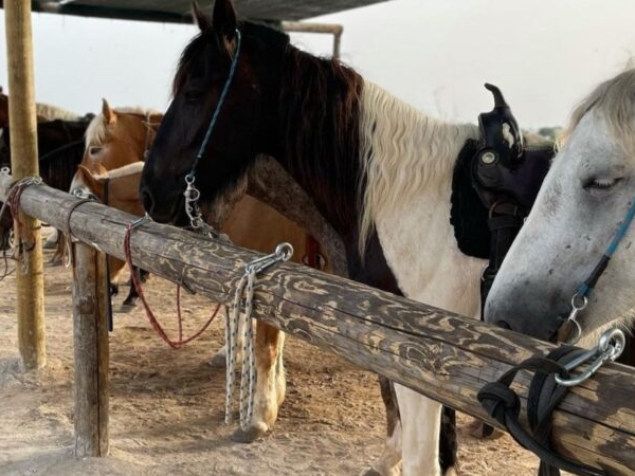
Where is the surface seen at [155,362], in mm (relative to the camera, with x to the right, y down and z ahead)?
(-1203, 924, 4816)

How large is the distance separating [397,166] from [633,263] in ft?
3.84

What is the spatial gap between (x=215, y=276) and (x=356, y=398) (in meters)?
2.40

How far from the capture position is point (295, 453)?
341 centimetres

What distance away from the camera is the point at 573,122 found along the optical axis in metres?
1.52

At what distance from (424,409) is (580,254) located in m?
1.06

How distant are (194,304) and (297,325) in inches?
196

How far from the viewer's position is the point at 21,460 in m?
3.23

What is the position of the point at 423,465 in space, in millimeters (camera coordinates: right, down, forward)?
(387, 830, 2304)

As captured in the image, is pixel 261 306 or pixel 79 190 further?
pixel 79 190

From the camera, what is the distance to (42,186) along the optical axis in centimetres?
397

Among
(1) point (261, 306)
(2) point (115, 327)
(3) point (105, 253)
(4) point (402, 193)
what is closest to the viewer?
(1) point (261, 306)

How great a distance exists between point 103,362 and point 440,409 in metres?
1.78

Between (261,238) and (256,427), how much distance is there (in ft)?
3.59

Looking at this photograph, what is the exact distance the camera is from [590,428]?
0.95m

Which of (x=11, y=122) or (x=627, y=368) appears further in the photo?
(x=11, y=122)

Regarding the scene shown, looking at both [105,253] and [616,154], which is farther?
[105,253]

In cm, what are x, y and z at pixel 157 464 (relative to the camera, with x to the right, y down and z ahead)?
(-80, 113, 323)

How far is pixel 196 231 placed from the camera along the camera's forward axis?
8.97 ft

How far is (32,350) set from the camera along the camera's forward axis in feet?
14.3

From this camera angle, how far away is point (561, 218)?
56.1 inches

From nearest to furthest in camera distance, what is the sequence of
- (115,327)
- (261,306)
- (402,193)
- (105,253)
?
(261,306) < (402,193) < (105,253) < (115,327)

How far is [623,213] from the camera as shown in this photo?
4.56ft
